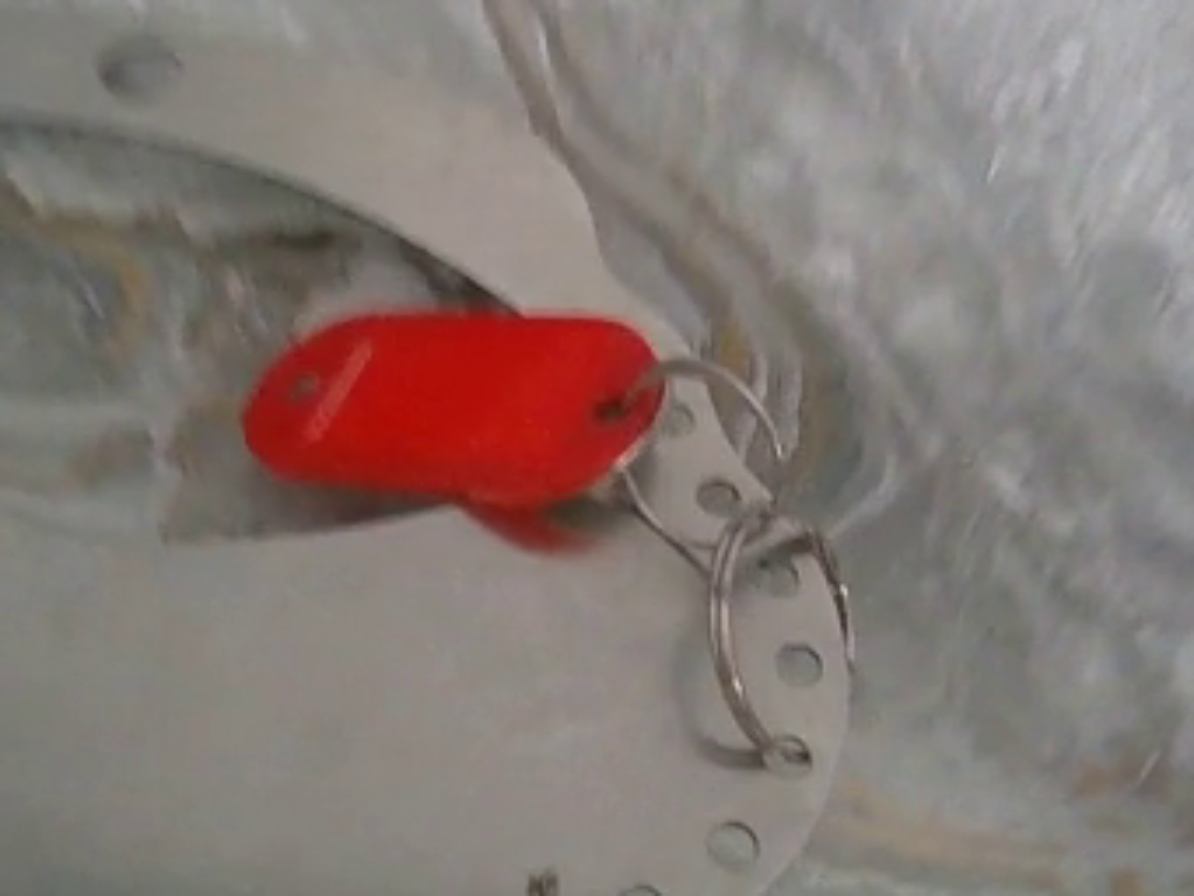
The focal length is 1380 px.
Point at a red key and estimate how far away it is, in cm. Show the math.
Pixel: (470, 407)
Edge pixels: (246, 411), (656, 411)
Span in pixels = 656 − 246 = 410 px
Real span ≈ 4.5 cm
Distance = focal length × real span ÷ span in pixels = 1380 × 4.5 ÷ 410 = 15.1 cm
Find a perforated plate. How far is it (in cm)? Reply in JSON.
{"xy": [204, 810], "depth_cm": 14.0}
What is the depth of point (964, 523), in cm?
16.5
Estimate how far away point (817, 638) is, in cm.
15.6
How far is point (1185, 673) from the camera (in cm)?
16.4
